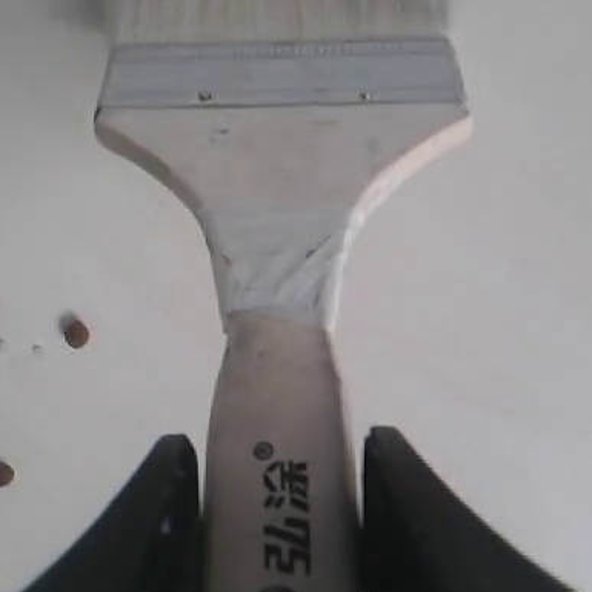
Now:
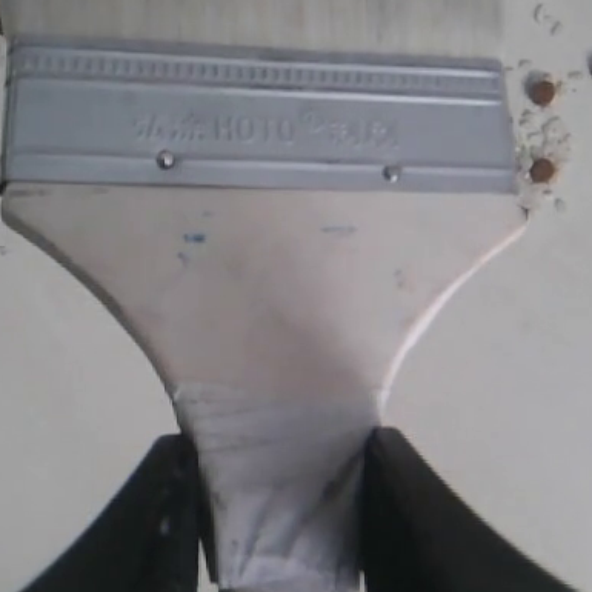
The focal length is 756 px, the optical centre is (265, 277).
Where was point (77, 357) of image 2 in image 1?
out of view
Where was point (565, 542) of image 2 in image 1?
out of view
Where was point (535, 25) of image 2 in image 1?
out of view
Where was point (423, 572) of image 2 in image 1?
on the gripper
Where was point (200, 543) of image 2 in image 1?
on the gripper
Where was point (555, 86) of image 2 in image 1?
out of view
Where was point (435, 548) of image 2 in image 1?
on the gripper
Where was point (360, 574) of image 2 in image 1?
on the gripper
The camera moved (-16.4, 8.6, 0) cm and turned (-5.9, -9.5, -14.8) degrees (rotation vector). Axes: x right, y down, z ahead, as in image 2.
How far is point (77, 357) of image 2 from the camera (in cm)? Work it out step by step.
Match in image 1: out of view, so can't triangulate
Depth by eye ≈ 30.0 cm
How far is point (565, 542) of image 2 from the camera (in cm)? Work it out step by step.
Match in image 1: out of view, so can't triangulate
Depth by eye ≈ 27.7 cm
